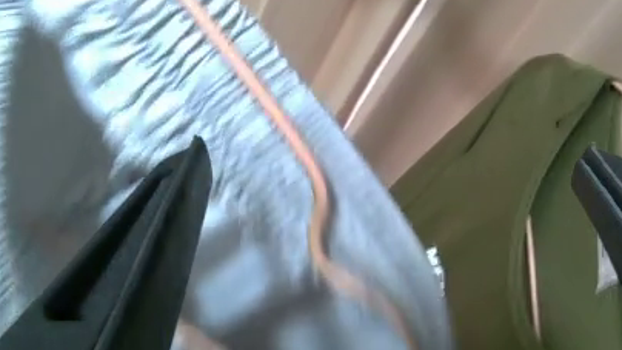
Please verify whether the lens is less than 300mm from the spot at <491, 45>.
Answer:
No.
What's the length of the vector from the spot at <470, 47> to the spot at <442, 79>? Report lengths in mm.
Answer:
Around 55mm.
What's the distance from my viewpoint to the spot at <374, 28>? Report lengths in mm.
Answer:
Around 604mm.
